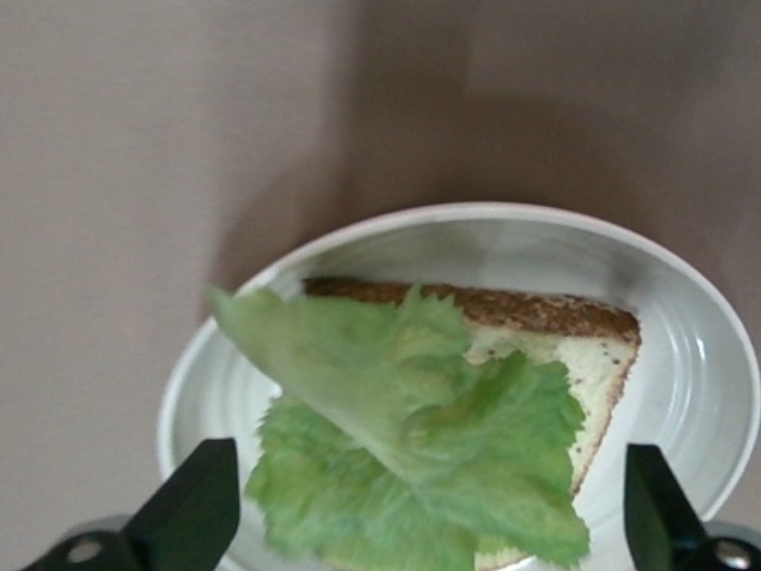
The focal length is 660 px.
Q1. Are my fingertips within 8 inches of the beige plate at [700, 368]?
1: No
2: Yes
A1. 2

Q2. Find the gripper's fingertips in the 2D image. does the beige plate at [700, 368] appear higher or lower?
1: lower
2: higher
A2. 2

